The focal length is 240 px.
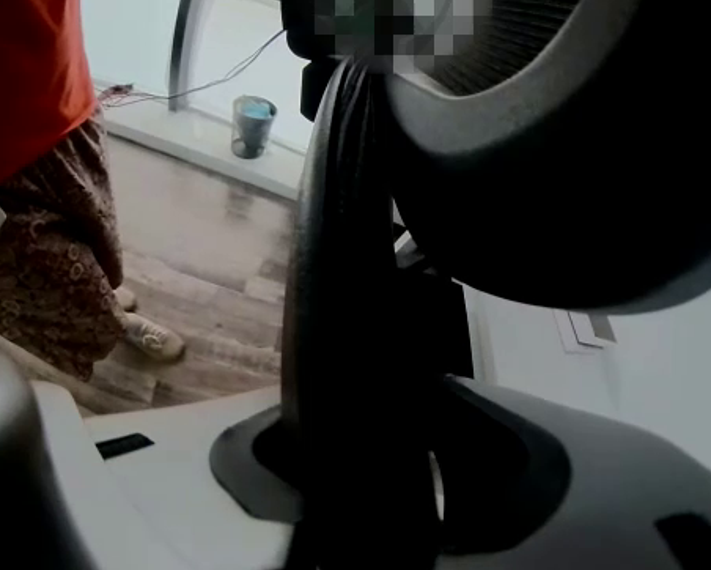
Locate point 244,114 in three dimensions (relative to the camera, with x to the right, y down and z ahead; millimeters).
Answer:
(-576, -804, 953)

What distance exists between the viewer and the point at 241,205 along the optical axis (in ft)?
3.803

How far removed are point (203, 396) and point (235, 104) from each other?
128.1cm

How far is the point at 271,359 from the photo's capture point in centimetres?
92.9

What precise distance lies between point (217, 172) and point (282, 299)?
0.820 m

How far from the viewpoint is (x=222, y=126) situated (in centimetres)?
118.9

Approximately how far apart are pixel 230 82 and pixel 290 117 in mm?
431

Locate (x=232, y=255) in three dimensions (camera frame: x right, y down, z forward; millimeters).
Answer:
(-560, -118, 1034)

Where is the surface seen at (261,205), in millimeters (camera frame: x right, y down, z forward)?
(-511, -411, 1209)

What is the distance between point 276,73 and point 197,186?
733mm

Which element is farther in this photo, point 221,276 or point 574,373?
point 221,276

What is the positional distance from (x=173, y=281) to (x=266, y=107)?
944mm

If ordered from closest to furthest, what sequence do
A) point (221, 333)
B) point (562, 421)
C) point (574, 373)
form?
point (562, 421) → point (574, 373) → point (221, 333)

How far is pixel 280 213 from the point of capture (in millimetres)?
1239

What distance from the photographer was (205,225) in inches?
40.65

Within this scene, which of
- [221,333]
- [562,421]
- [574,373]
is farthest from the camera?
[221,333]

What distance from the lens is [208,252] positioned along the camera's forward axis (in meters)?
0.992

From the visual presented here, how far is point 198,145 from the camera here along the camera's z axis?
108.2cm

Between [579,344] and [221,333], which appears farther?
[221,333]

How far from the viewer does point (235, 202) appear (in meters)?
1.150

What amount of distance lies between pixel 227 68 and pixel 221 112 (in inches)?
10.82

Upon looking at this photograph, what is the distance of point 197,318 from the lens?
34.14 inches
